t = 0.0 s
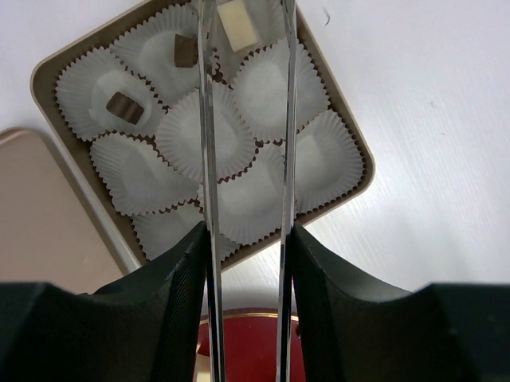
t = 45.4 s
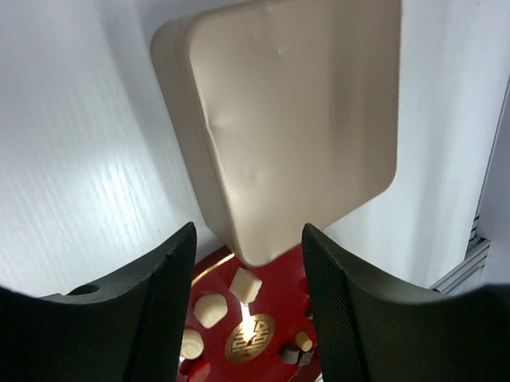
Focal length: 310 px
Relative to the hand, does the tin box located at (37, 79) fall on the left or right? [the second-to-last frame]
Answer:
Left
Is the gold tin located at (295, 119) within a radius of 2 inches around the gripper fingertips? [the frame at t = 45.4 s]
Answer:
No
